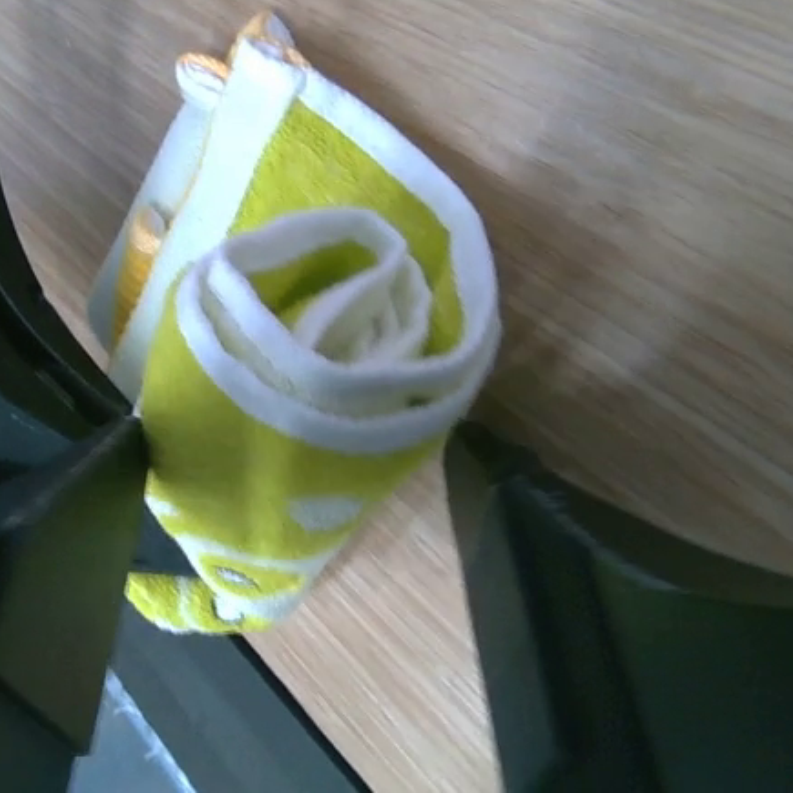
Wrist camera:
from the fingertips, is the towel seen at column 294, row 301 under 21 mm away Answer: no
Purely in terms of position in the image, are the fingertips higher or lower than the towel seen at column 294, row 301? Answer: lower
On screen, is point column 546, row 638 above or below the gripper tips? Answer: below
